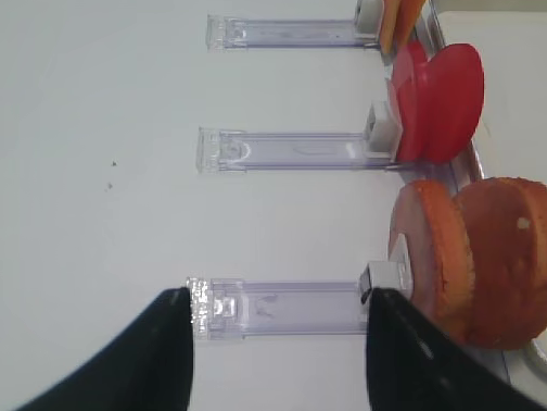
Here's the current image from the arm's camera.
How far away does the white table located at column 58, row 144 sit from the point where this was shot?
402mm

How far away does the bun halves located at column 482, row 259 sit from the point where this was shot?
289mm

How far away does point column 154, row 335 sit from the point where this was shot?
94mm

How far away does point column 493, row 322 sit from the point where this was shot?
272mm

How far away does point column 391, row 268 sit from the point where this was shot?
301mm

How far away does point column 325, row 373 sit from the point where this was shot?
312mm

